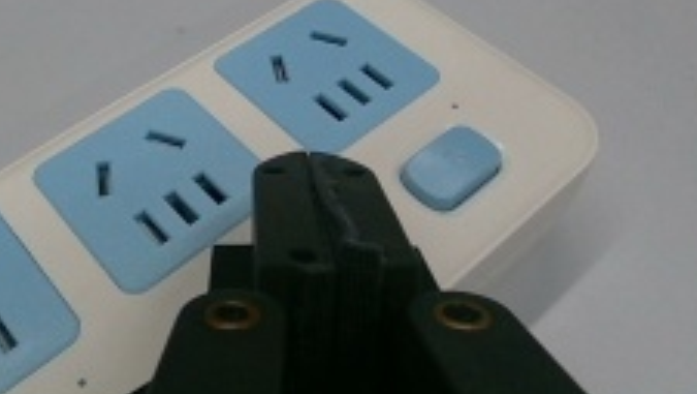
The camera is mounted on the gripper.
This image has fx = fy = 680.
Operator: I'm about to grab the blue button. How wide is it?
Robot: 0.012 m.
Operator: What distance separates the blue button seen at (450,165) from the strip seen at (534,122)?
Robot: 0.021 m.
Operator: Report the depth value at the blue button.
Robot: 0.119 m.
